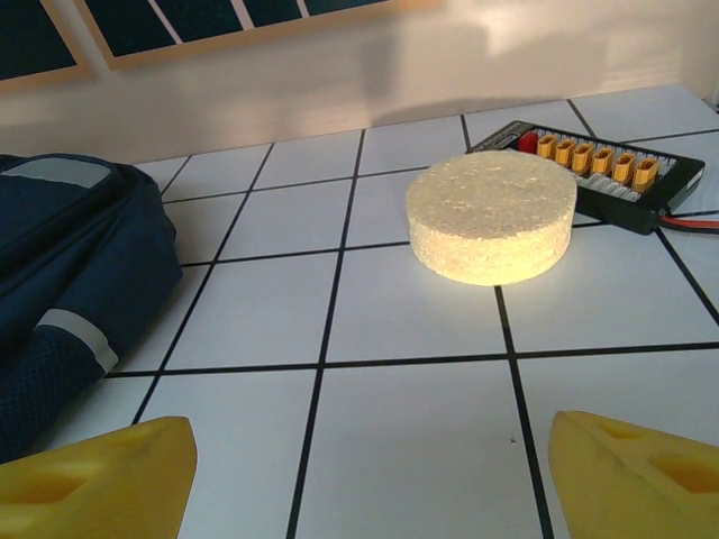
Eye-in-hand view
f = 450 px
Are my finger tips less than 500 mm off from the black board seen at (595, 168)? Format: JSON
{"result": true}

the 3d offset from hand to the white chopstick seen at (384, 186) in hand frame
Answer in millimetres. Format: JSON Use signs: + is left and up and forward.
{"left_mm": null, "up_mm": null, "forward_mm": null}

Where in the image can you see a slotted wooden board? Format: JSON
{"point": null}

